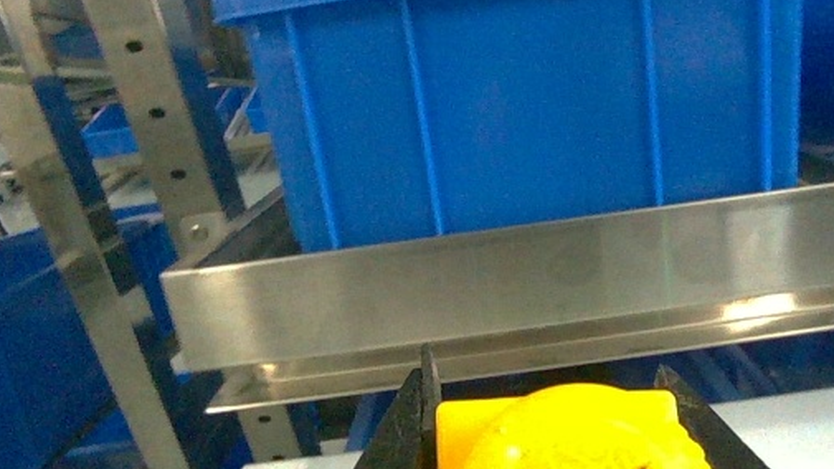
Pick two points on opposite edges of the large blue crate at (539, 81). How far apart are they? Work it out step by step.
Physical span ≈ 31.0 cm
Endpoints: (267, 119), (797, 46)
Span in pixels = √((797 - 267)² + (119 - 46)²) = 535 px
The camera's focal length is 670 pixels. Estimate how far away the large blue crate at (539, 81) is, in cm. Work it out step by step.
Depth = focal length · physical span / span in pixels = 670 · 31.0 / 535 = 38.8 cm
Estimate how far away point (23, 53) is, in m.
0.47
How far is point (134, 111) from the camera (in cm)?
49.0
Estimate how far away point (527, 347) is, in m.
0.43
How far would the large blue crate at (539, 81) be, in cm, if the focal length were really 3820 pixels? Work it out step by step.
Depth = focal length · physical span / span in pixels = 3820 · 31.0 / 535 = 221.3 cm
